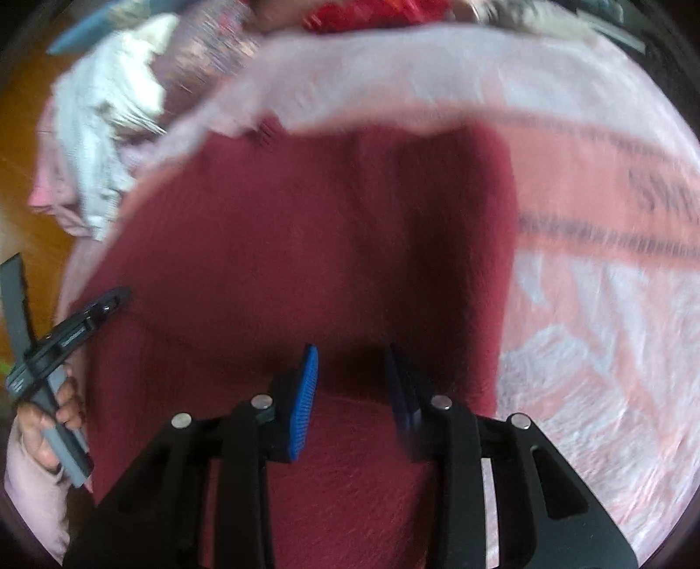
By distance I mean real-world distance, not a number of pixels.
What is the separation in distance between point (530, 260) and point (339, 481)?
6.36 inches

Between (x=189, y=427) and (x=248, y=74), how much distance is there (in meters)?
0.581

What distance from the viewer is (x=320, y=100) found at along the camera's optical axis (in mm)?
247

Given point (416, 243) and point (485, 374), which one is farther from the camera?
point (416, 243)

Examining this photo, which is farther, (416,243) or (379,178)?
(379,178)

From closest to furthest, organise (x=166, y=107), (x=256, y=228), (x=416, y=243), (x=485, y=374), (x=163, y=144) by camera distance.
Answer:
(x=485, y=374)
(x=416, y=243)
(x=256, y=228)
(x=166, y=107)
(x=163, y=144)

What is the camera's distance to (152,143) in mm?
427

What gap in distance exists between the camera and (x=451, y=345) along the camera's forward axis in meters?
0.115

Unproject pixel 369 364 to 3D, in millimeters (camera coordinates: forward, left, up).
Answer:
(131, -9, -38)

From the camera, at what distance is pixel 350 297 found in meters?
0.146

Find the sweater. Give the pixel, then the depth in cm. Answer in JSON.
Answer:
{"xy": [306, 245], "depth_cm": 16.7}

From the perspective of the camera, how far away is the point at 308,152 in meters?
0.197

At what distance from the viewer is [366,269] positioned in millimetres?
147

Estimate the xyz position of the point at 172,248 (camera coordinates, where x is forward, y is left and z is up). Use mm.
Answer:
(225, 179, 39)

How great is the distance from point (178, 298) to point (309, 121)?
21.3 cm

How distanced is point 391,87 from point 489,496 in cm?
33.7

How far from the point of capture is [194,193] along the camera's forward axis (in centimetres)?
24.3

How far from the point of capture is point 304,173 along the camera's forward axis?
0.622 ft
